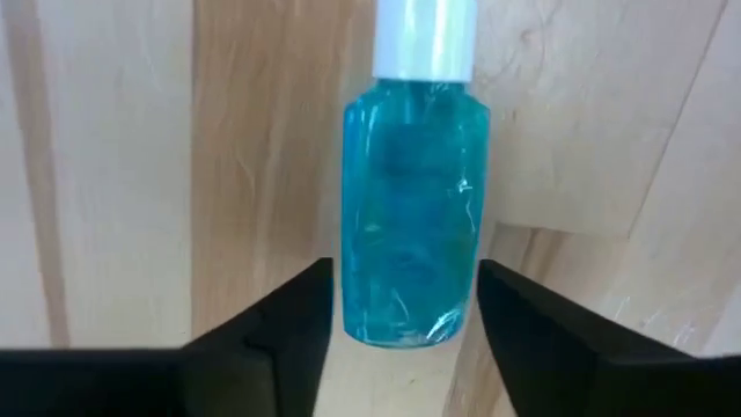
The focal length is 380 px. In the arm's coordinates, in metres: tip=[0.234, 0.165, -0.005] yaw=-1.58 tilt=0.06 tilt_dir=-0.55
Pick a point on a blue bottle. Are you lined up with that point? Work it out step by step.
Blue bottle: at (412, 220)
Spot straight below the gripper: (406, 273)
Offset right in the image ≈ 0.000 m
Offset up in the image ≈ 0.020 m
Image right, in the arm's axes = (cos(yaw), sin(yaw)) = (cos(-1.58), sin(-1.58)) = (-0.009, -1.000)
Image up, in the arm's axes = (-sin(yaw), cos(yaw)) = (1.000, -0.009)
Move = offset right × image right + offset up × image up = 0.000 × (-0.009, -1.000) + 0.020 × (1.000, -0.009) = (0.020, 0.000) m
Goal = tip + move = (0.234, 0.165) + (0.020, 0.000) = (0.254, 0.165) m
Length of the move = √(0.020² + 0.000²) = 0.02000 m
Lined up (within 0.02 m)? 0.02000 ≥ 0.02, so no
